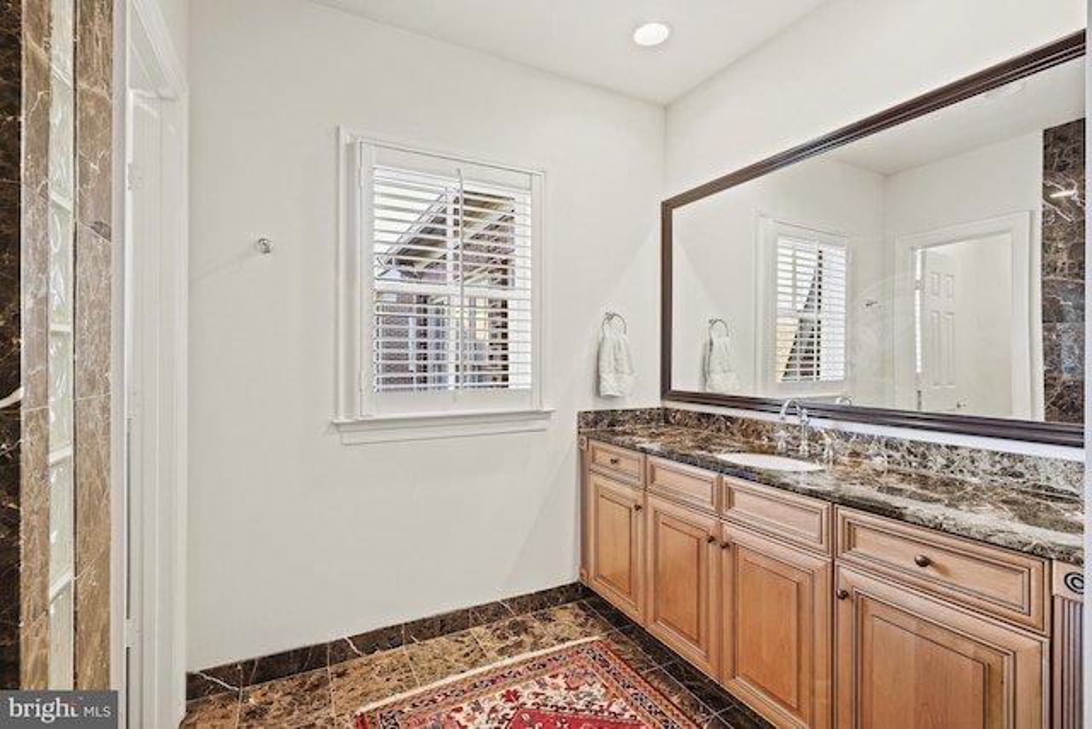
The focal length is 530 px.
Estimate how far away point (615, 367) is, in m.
2.81
